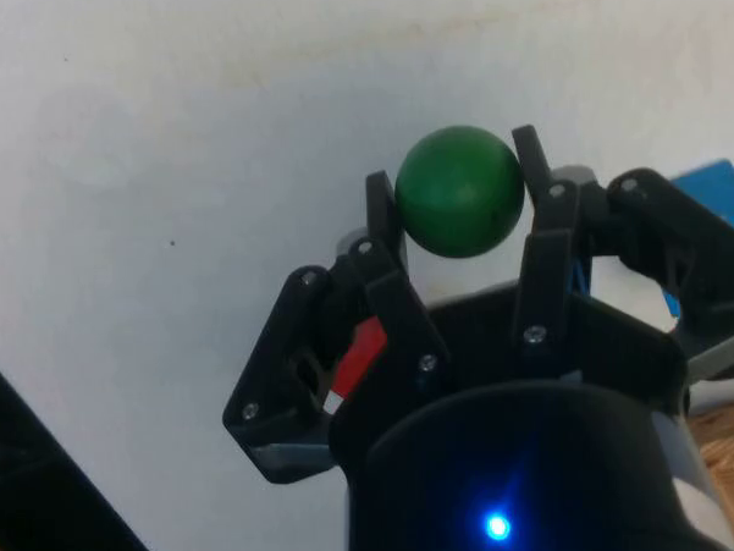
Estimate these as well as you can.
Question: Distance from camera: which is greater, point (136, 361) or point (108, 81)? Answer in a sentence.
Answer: Between point (136, 361) and point (108, 81), the one lying at greater depth is point (136, 361).

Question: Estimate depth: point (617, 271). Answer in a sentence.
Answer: Relative to the camera, point (617, 271) sits at a depth of 16.3 in.

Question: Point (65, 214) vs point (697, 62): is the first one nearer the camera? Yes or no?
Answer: No.

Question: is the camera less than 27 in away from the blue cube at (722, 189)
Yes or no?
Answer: Yes.

